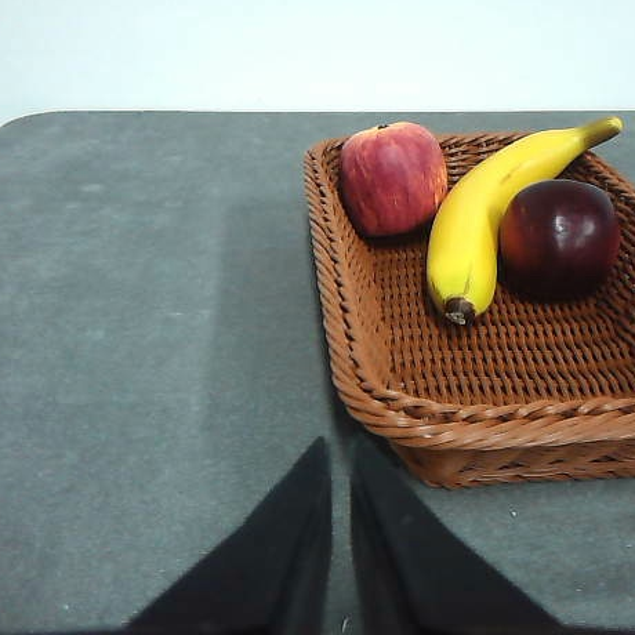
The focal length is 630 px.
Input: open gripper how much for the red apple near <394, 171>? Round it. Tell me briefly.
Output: Around 3 in, I'd say.
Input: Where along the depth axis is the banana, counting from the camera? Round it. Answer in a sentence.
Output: The camera is 13 in from the banana.
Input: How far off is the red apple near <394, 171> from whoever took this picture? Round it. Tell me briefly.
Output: Close to 15 in.
